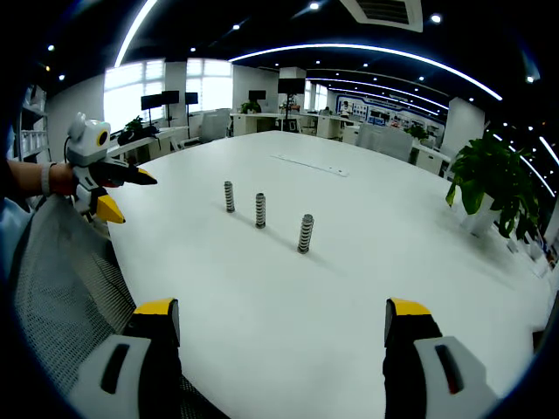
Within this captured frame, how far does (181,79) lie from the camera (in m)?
3.239

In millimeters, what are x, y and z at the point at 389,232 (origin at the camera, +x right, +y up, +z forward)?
(204, -33, 307)

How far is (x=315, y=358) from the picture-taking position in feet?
0.443

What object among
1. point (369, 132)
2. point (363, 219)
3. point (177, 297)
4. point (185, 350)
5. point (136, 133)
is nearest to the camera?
point (185, 350)

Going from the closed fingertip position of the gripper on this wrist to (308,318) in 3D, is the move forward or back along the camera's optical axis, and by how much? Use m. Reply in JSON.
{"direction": "forward", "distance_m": 0.049}

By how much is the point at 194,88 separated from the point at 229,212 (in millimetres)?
5281

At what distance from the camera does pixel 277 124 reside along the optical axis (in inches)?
169.96

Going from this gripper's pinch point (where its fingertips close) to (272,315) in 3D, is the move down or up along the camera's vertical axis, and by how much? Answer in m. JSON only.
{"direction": "down", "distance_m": 0.046}

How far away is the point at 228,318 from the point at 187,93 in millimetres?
5165

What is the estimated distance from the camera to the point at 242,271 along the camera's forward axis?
225 millimetres

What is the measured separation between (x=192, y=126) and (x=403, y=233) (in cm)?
531.2

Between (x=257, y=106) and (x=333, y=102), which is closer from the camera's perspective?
(x=257, y=106)

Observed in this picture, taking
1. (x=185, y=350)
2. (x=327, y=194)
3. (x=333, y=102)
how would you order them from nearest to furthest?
(x=185, y=350) → (x=327, y=194) → (x=333, y=102)

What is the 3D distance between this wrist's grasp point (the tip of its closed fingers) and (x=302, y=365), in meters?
0.081

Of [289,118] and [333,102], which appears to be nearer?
[289,118]

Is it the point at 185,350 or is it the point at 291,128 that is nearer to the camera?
the point at 185,350

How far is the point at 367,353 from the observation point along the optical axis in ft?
0.436

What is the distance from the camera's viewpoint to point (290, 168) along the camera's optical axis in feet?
1.813

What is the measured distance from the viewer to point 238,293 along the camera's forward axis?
196 mm

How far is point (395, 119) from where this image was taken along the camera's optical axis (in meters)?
5.477

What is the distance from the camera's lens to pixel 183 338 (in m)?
0.137

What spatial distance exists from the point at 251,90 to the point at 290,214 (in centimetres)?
578.2

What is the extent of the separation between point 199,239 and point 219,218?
0.062 metres

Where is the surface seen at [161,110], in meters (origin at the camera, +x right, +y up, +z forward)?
(-3.144, 2.706, 3.353)

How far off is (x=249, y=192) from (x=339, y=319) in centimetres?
32.1

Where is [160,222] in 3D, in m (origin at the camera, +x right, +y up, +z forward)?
(-0.238, -0.013, 0.297)

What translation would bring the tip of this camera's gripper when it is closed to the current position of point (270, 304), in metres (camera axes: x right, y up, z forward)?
(-0.018, -0.038, 0.063)
